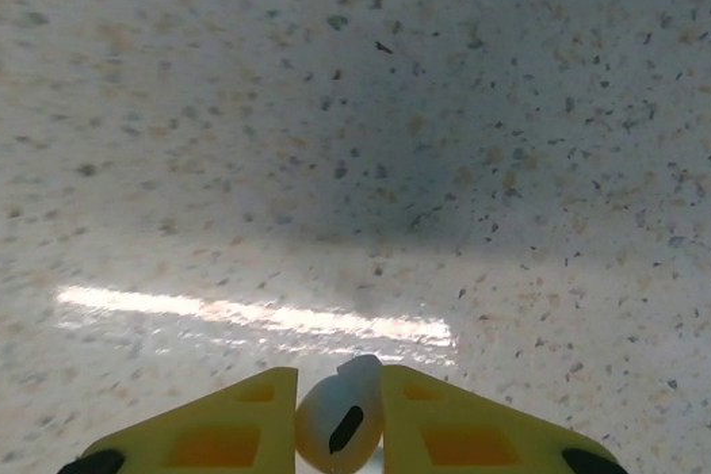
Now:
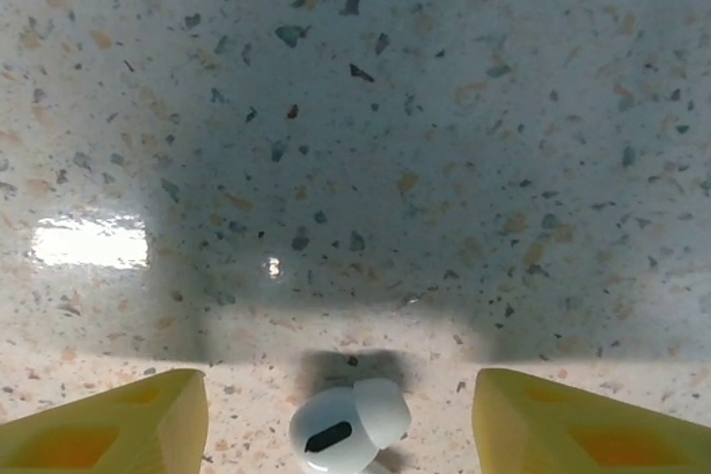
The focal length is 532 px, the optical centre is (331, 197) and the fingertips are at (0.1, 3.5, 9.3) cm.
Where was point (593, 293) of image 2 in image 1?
[556, 211]
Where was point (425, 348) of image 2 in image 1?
[433, 259]
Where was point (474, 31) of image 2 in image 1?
[457, 18]
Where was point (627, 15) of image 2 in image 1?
[558, 6]
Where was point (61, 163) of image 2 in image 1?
[174, 114]
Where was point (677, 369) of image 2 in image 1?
[627, 276]
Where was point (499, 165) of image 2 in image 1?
[480, 112]
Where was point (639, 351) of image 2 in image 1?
[596, 261]
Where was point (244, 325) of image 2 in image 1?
[297, 241]
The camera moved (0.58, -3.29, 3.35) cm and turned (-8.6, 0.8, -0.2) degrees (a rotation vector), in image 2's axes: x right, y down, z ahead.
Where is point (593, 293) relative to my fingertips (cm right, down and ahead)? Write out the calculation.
In image 1: (556, 211)
Lens distortion: small
Without the rotation = (556, 211) rotated by (8.6, -0.8, 0.2) degrees = (549, 132)
Shift in y = 132 - 293 = -161 px
Pixels from centre = 132 - 197 = -65 px
Depth = (focal length * move down - pixels from centre * move ahead) / shift = (532 * (-3.29) - (-65) * 3.35) / (-161) = (-1750.28 - (-217.75)) / (-161) = -1532.53 / (-161) = 9.5 cm
Right of the camera = (x - centre x) * depth / focal length = (593 - 331) * 9.5 / 532 = 4.7 cm
Down from the camera = (y - centre y) * depth / focal length = (293 - 197) * 9.5 / 532 = 1.7 cm
Offset = (right, down, depth) - fingertips = (4.7, 1.7, 9.5) - (0.1, 3.5, 9.3) = (4.6, -1.8, 0.2) cm
Would closing now pinch that exact spot? maybe
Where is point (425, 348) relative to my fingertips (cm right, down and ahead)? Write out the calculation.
In image 1: (433, 259)
Lens distortion: small
Without the rotation = (433, 259) rotated by (8.6, -0.8, 0.2) degrees = (425, 179)
Shift in y = 179 - 348 = -169 px
Pixels from centre = 179 - 197 = -18 px
Depth = (focal length * move down - pixels from centre * move ahead) / shift = (532 * (-3.29) - (-18) * 3.35) / (-169) = (-1750.28 - (-60.3)) / (-169) = -1689.98 / (-169) = 10.0 cm
Right of the camera = (x - centre x) * depth / focal length = (425 - 331) * 10.0 / 532 = 1.8 cm
Down from the camera = (y - centre y) * depth / focal length = (348 - 197) * 10.0 / 532 = 2.8 cm
Offset = (right, down, depth) - fingertips = (1.8, 2.8, 10.0) - (0.1, 3.5, 9.3) = (1.7, -0.7, 0.7) cm
Would closing now pinch that exact spot? maybe
